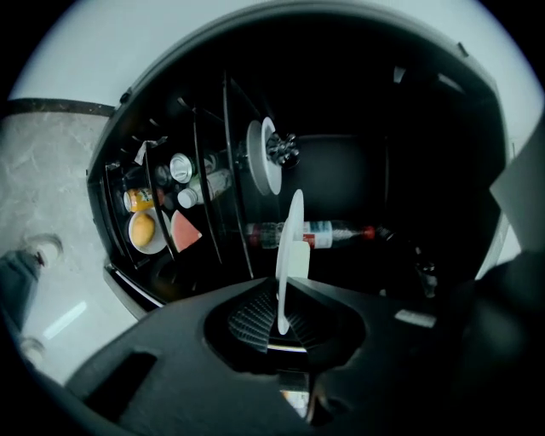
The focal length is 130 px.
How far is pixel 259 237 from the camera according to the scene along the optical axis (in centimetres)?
29.5

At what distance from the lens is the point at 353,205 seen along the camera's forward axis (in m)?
0.33

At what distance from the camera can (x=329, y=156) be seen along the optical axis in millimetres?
307

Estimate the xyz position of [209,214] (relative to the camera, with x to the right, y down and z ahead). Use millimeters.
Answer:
(-96, -5, 177)

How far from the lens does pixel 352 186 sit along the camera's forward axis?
1.036 ft

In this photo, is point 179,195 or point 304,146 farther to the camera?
point 304,146

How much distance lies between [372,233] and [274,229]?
229 mm

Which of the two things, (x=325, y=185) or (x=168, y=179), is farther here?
(x=325, y=185)

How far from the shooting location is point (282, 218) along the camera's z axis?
1.183ft

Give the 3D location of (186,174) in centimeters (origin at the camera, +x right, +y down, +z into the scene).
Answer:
(-18.5, -9.0, 23.0)

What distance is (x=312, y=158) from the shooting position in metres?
0.32

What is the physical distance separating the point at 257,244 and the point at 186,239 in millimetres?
161

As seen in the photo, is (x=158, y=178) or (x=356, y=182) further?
(x=356, y=182)

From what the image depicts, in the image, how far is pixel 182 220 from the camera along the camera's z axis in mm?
236

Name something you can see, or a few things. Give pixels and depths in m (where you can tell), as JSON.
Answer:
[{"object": "bottle", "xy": [332, 233], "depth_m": 0.260}, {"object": "plate", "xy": [295, 226]}]

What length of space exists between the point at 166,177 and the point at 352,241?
17.63 inches

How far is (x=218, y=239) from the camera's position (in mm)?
195

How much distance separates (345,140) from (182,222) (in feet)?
1.46
